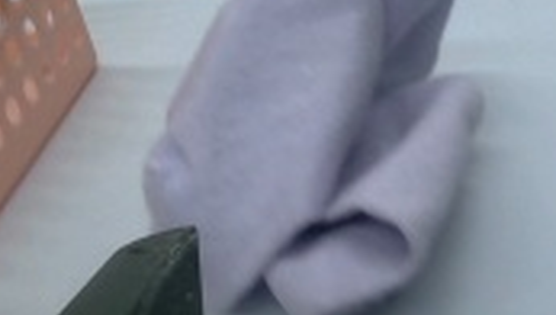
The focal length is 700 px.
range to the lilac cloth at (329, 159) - 0.177 meters
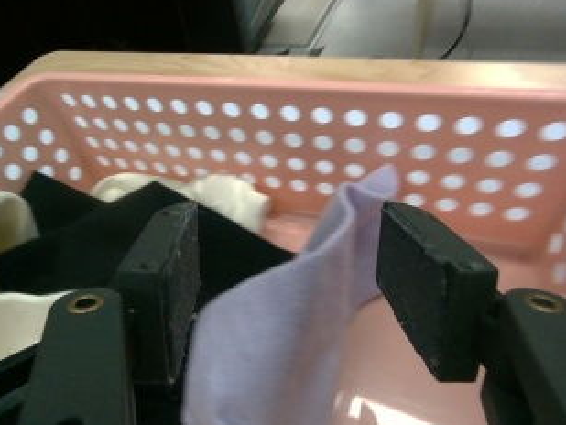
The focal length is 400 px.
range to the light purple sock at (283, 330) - 0.128 meters
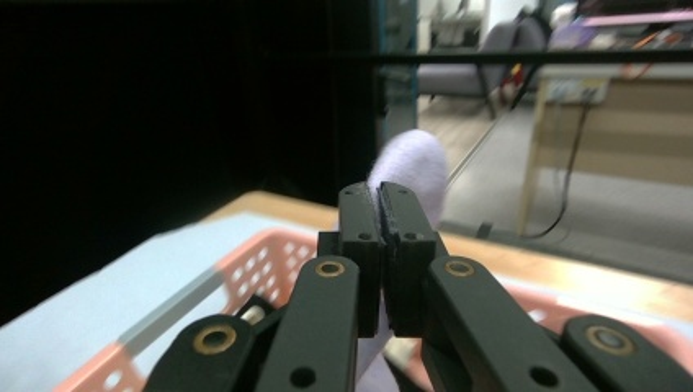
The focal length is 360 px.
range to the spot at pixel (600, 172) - 1.243 meters
